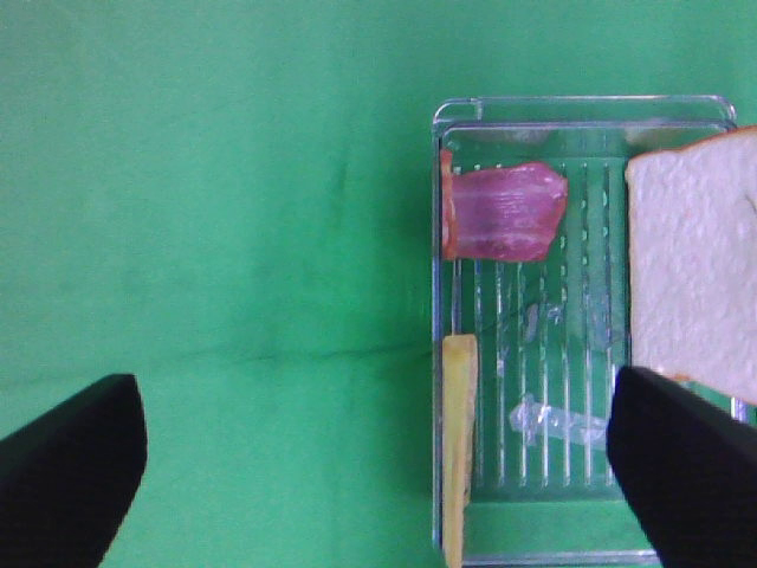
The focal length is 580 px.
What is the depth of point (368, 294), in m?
0.299
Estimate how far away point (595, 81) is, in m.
0.306
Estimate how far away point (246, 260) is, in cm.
29.7
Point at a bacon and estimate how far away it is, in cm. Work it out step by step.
Pixel: (503, 212)
Opposite edges: (504, 260), (506, 167)
Size in the image = √((506 − 504)² + (260 − 167)²) = 93 px
True size ≈ 4.8 cm
Distance = focal length × true size / size in the image = 580 × 4.8 / 93 = 29.9 cm
